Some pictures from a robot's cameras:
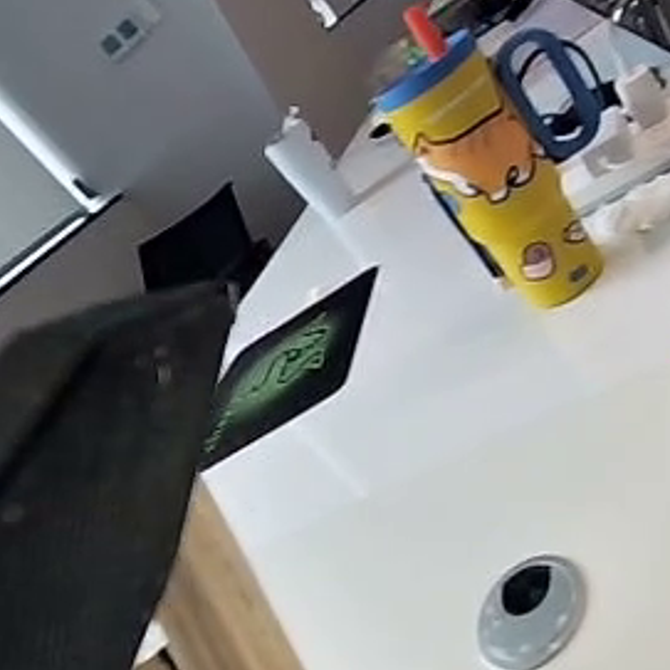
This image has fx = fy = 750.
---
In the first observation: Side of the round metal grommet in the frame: right.
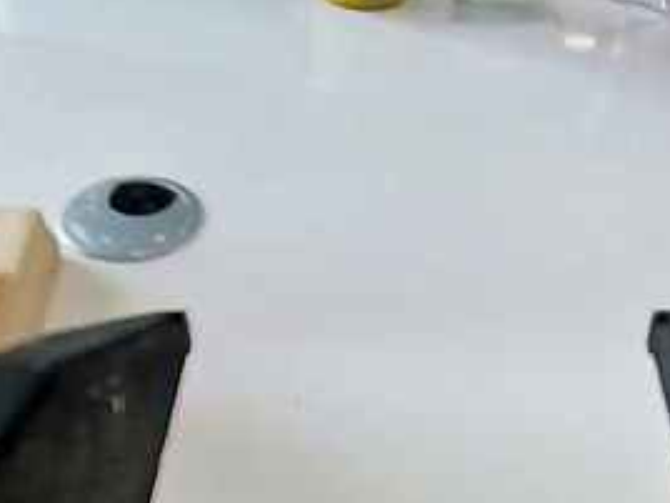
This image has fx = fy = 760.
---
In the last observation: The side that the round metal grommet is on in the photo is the left.
